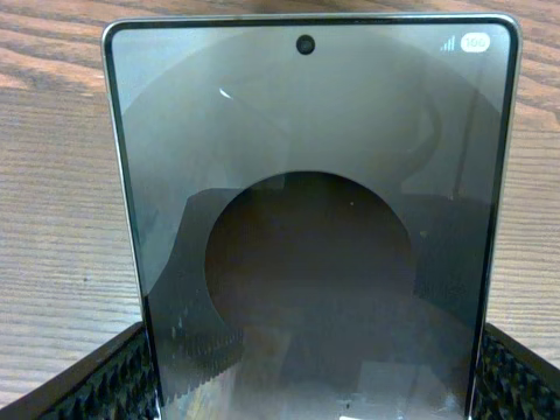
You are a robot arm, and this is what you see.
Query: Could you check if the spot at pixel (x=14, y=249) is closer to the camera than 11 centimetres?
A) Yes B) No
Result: B)
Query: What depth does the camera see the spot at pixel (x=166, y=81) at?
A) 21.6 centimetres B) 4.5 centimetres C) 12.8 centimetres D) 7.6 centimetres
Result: D)
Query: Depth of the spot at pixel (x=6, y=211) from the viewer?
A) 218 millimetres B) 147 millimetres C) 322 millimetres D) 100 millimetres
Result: A)
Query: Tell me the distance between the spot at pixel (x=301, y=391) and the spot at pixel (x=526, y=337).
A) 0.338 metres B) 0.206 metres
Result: B)
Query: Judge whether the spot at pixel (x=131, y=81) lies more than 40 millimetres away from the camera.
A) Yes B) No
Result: A)
